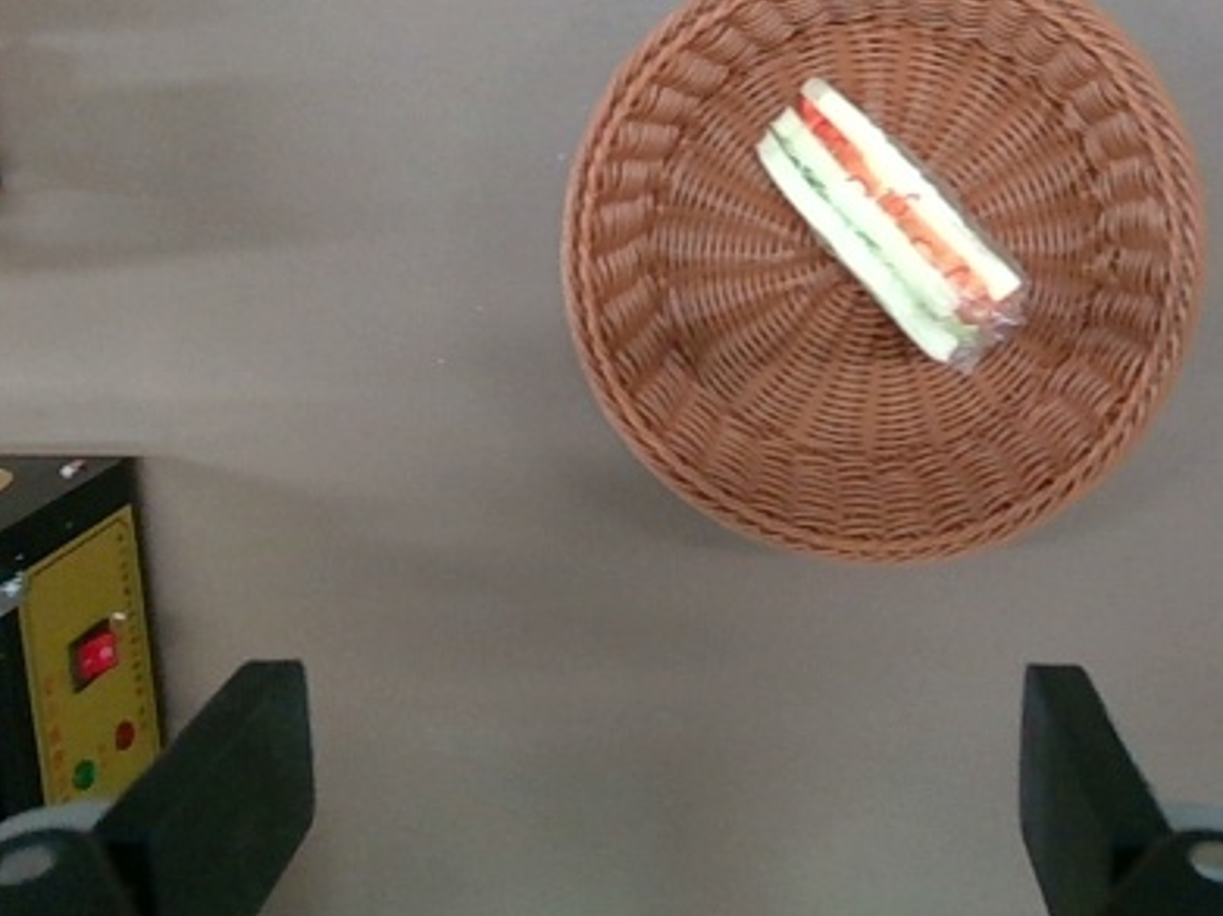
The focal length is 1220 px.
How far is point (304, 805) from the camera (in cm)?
14.9
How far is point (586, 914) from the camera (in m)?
0.69
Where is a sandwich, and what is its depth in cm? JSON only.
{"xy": [889, 226], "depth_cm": 51.0}
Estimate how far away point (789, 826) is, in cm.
67.1
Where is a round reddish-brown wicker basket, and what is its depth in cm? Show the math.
Location: (664, 198)
Edges: (561, 246), (1202, 246)
Size in pixels = 1202 - 561 = 641 px
True size: about 29.2 cm
Distance = focal length * true size / size in pixels = 1220 * 29.2 / 641 = 55.6 cm
